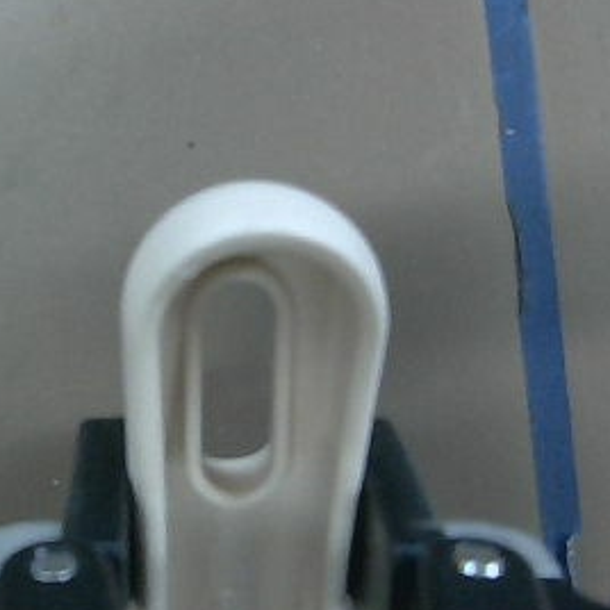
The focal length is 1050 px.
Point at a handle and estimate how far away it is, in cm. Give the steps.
Position in the image: (244, 531)
Edge pixels: (133, 484), (358, 484)
Span in pixels = 358 - 133 = 225 px
Physical span ~ 3.0 cm
Depth = focal length * physical span / span in pixels = 1050 * 3.0 / 225 = 14.0 cm
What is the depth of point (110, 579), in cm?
10.6
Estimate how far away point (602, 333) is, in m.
0.24
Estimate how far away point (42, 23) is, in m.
0.23
